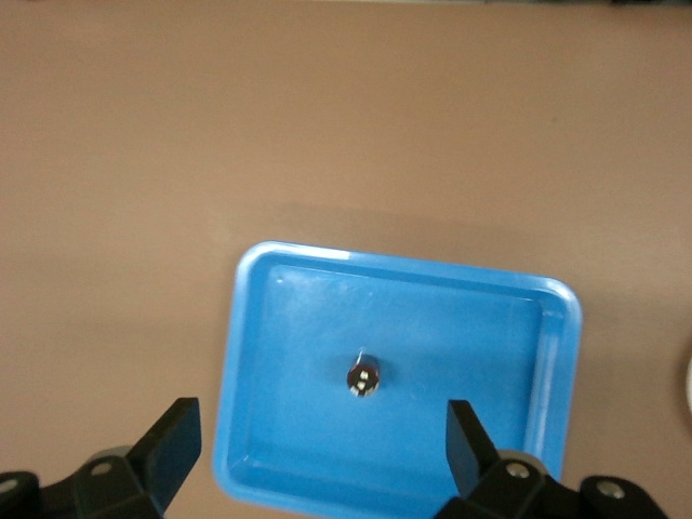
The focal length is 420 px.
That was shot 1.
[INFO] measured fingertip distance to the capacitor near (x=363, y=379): 23.2cm.
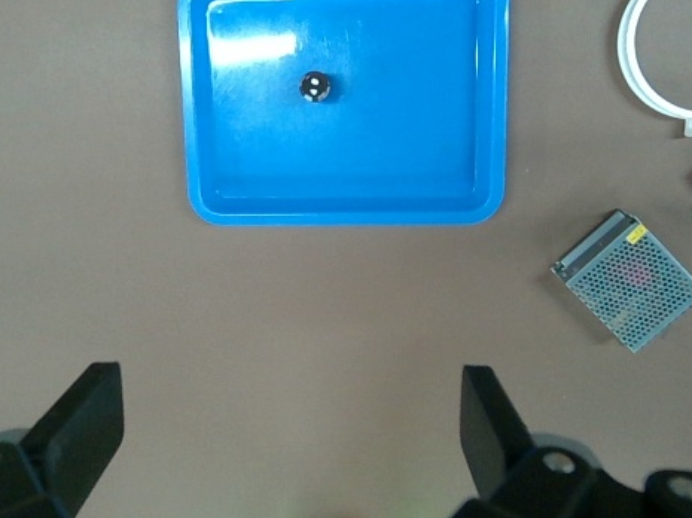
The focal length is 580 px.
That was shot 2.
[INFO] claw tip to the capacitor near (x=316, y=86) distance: 44.0cm.
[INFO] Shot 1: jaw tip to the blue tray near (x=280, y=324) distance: 28.7cm.
